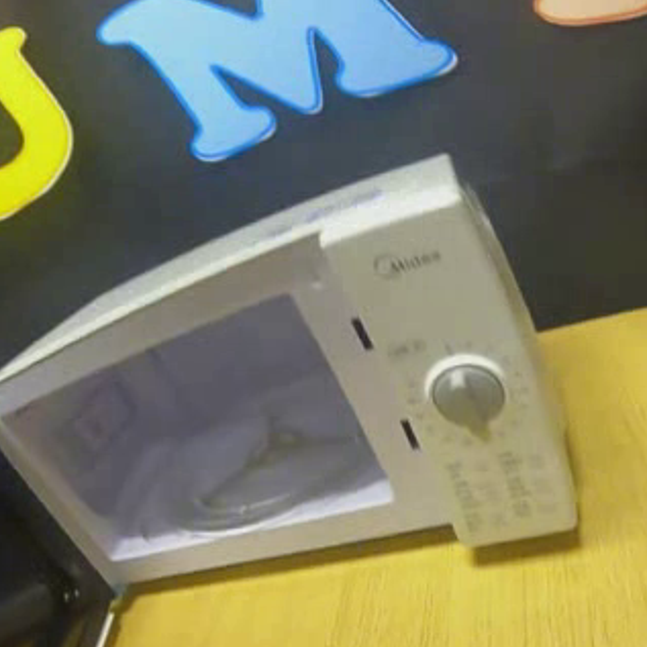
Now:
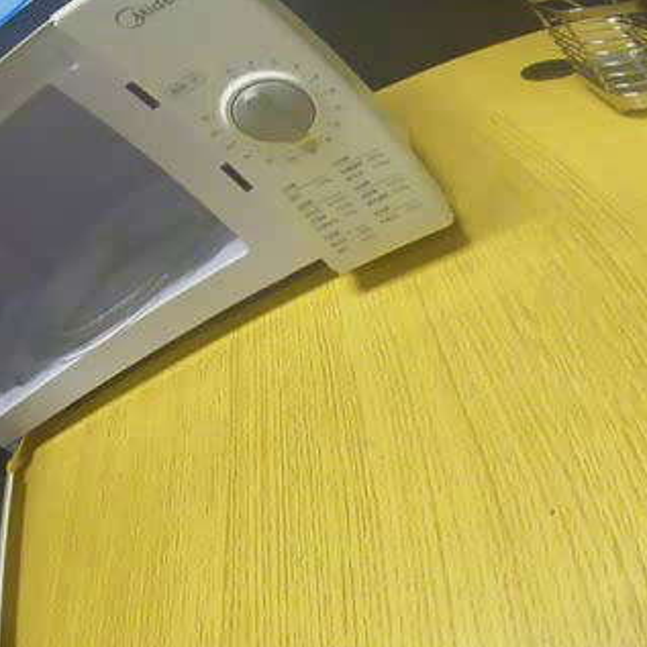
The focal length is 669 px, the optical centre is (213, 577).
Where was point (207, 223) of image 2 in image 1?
[364, 455]
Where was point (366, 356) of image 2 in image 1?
[462, 631]
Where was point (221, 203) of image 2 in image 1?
[386, 450]
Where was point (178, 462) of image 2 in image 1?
out of view
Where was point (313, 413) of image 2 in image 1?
out of view
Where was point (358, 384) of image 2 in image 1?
out of view
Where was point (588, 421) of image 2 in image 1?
out of view
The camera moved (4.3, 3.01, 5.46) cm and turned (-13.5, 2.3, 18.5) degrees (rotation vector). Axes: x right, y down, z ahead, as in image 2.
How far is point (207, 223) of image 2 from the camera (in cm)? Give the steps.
Same point in image 1: (364, 455)
Lens distortion: too large to triangulate
Depth by eye ~ 34.0 cm
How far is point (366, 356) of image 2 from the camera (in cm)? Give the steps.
Same point in image 1: (462, 631)
Lens distortion: too large to triangulate
Depth by eye ~ 31.7 cm
